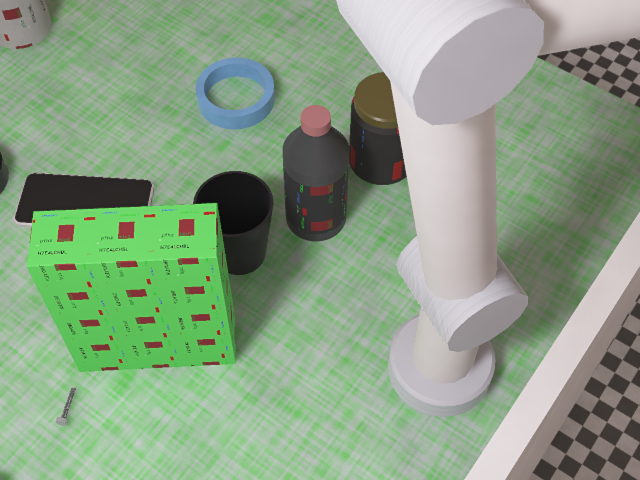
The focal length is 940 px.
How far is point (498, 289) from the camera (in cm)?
77.9
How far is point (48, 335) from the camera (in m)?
0.999
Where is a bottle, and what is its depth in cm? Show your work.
Pixel: (315, 176)
Edge pixels: (283, 173), (347, 173)
Size in pixels = 347 - 283 = 64 px
Real size ≈ 6.7 cm
Depth = focal length · real size / size in pixels = 940 · 6.7 / 64 = 98.4 cm
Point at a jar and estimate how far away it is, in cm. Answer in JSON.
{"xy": [375, 133], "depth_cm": 102.2}
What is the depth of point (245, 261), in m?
1.010
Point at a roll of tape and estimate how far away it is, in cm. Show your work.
Pixel: (229, 71)
Edge pixels: (196, 93), (273, 93)
Size in pixels = 273 - 196 = 77 px
Real size ≈ 9.4 cm
Depth = focal length · real size / size in pixels = 940 · 9.4 / 77 = 114.8 cm
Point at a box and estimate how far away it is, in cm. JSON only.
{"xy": [136, 285], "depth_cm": 83.4}
